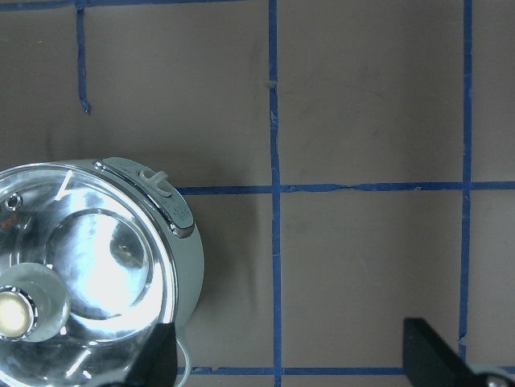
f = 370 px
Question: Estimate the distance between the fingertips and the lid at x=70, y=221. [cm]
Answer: 36.2

